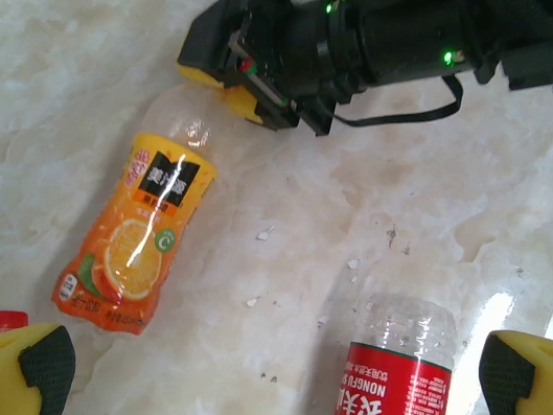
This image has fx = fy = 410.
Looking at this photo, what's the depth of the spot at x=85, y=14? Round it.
40 cm
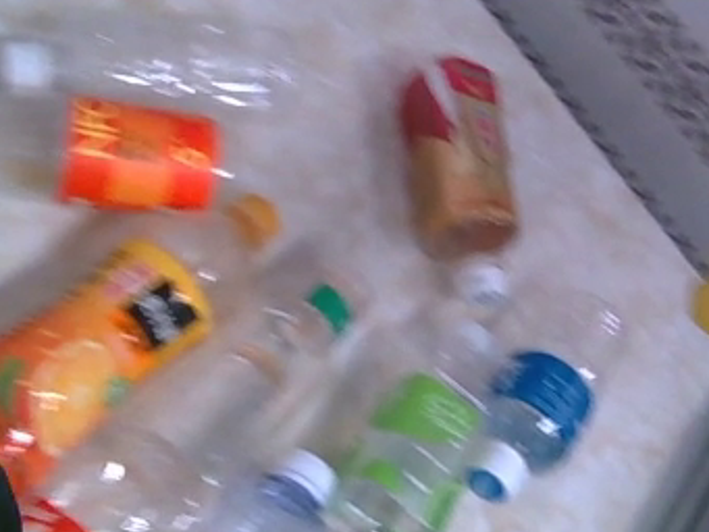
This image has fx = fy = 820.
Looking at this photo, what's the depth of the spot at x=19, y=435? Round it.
34 cm
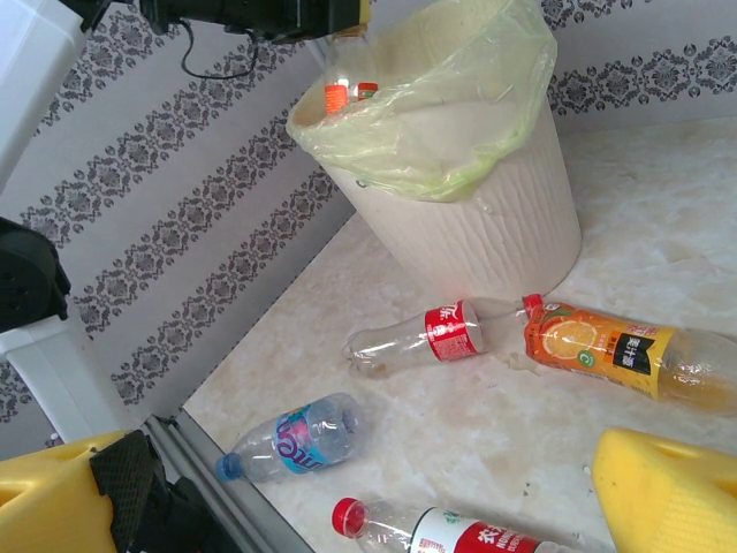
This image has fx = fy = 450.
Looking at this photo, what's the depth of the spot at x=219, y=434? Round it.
67 cm
